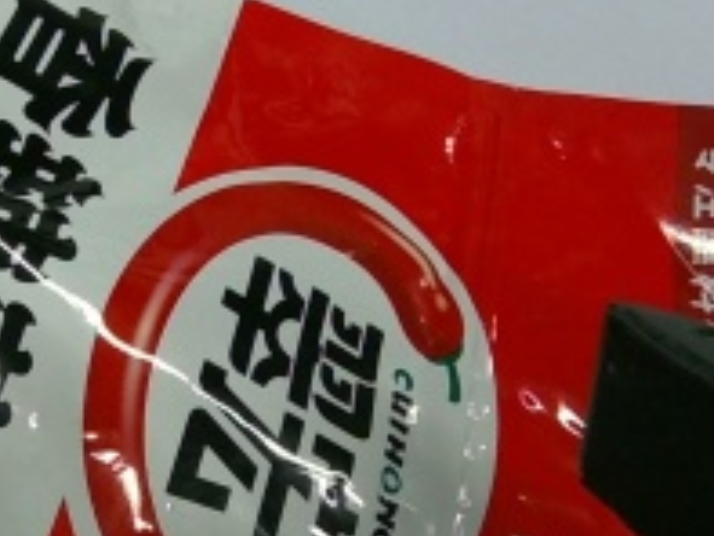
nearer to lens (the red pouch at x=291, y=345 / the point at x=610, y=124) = red pouch at x=291, y=345
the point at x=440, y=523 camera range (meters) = 0.12
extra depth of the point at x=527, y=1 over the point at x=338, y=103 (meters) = 0.04
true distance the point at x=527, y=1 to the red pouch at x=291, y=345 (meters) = 0.11
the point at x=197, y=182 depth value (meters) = 0.13
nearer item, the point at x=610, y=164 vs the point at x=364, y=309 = point at x=364, y=309
